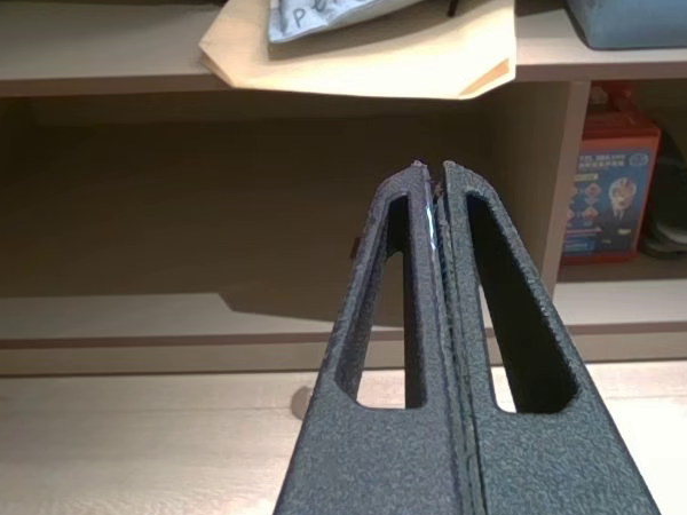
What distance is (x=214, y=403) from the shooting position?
36.73 inches

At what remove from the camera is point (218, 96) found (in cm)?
123.2

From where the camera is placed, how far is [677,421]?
878mm

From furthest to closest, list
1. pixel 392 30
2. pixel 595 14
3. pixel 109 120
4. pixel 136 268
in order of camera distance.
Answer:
pixel 109 120, pixel 136 268, pixel 392 30, pixel 595 14

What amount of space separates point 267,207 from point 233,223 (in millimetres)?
57

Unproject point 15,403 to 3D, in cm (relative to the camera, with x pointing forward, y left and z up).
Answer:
(94.8, 40.4, -17.9)

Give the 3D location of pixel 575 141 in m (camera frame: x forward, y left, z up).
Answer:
(0.728, -0.231, 0.116)

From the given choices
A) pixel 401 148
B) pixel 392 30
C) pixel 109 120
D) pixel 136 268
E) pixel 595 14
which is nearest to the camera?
pixel 595 14

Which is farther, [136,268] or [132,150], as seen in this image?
[132,150]

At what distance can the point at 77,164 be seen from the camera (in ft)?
3.935

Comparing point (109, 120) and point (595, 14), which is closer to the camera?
point (595, 14)

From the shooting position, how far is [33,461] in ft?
2.911

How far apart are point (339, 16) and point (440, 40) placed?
9.8 centimetres

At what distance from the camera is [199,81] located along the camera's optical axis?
686mm

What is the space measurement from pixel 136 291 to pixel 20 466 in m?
0.244

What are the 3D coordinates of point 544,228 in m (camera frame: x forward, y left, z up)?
(0.815, -0.223, 0.033)

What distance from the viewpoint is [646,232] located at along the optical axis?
952mm

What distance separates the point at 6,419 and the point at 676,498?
30.78 inches

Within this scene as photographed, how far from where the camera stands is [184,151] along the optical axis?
1.211 m

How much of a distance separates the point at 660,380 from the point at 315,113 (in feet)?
2.219

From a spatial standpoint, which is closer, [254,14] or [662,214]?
[254,14]

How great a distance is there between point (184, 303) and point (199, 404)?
0.417 feet

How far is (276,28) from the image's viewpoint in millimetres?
689
